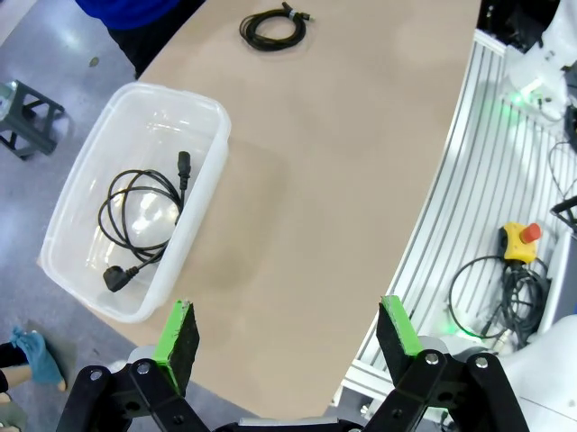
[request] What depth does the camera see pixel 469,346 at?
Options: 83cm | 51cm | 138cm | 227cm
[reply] 51cm
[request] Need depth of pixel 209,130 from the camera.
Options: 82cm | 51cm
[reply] 51cm
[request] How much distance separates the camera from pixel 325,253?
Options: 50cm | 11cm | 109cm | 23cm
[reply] 50cm
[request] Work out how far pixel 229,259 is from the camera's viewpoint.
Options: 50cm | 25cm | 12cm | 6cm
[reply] 50cm
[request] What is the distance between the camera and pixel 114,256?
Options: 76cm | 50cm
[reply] 50cm
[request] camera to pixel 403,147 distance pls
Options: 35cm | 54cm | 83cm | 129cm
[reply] 54cm
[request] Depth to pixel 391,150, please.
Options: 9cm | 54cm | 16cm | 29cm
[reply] 54cm
